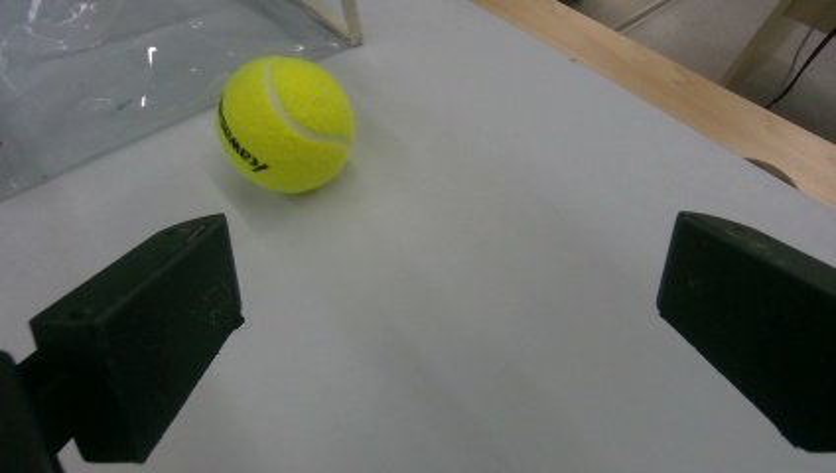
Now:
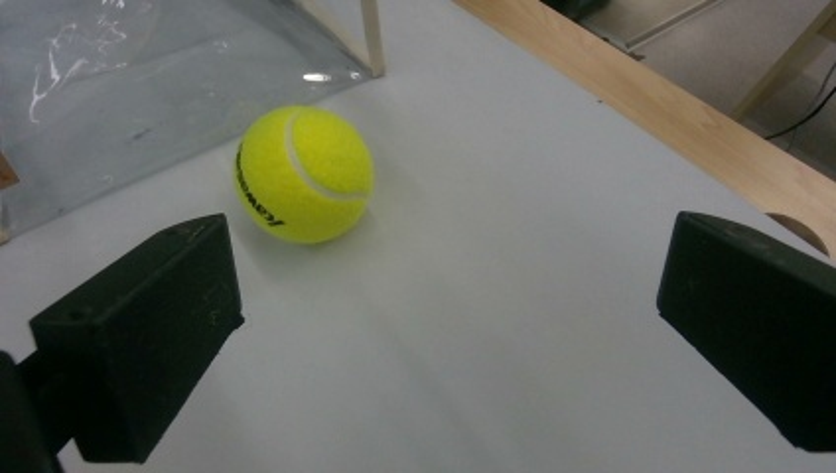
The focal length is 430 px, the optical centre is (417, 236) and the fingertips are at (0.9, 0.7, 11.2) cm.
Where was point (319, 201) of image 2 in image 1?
[302, 141]
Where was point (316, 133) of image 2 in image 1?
[296, 76]
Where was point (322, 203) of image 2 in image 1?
[305, 145]
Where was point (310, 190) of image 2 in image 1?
[292, 130]
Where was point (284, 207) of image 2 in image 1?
[268, 149]
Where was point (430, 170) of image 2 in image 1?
[412, 127]
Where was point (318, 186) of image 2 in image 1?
[299, 126]
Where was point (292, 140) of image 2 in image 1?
[273, 83]
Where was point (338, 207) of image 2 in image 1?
[320, 149]
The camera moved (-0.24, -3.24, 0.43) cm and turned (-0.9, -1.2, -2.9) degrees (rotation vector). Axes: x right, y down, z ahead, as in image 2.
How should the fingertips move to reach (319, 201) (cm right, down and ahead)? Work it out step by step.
In image 1: (302, 141)
Lens distortion: small
Without the rotation = (302, 141) rotated by (0.9, 1.2, 2.9) degrees = (316, 129)
Parallax in y = 129 − 201 = -72 px
Pixels from centre = 129 − 236 = -107 px
Depth = (focal length × move down − pixels from centre × move ahead) ÷ parallax = (430 × (-3.24) − (-107) × 0.43) ÷ (-72) = (-1393.2 − (-46.01)) ÷ (-72) = -1347.19 ÷ (-72) = 18.7 cm
Right of the camera = (x − centre x) × depth ÷ focal length = (319 − 417) × 18.7 ÷ 430 = -4.3 cm
Down from the camera = (y − centre y) × depth ÷ focal length = (201 − 236) × 18.7 ÷ 430 = -1.5 cm
Offset = (right, down, depth) − fingertips = (-4.3, -1.5, 18.7) − (0.9, 0.7, 11.2) = (-5.2, -2.2, 7.5) cm
If I closed now, would that point be between the fingertips? no
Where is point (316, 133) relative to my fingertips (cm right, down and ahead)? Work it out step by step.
In image 1: (296, 76)
Lens distortion: small
Without the rotation = (296, 76) rotated by (0.9, 1.2, 2.9) degrees = (313, 63)
Parallax in y = 63 − 133 = -70 px
Pixels from centre = 63 − 236 = -173 px
Depth = (focal length × move down − pixels from centre × move ahead) ÷ parallax = (430 × (-3.24) − (-173) × 0.43) ÷ (-70) = (-1393.2 − (-74.39)) ÷ (-70) = -1318.81 ÷ (-70) = 18.8 cm
Right of the camera = (x − centre x) × depth ÷ focal length = (316 − 417) × 18.8 ÷ 430 = -4.4 cm
Down from the camera = (y − centre y) × depth ÷ focal length = (133 − 236) × 18.8 ÷ 430 = -4.5 cm
Offset = (right, down, depth) − fingertips = (-4.4, -4.5, 18.8) − (0.9, 0.7, 11.2) = (-5.3, -5.2, 7.6) cm
If I closed now, would that point be between the fingertips? no
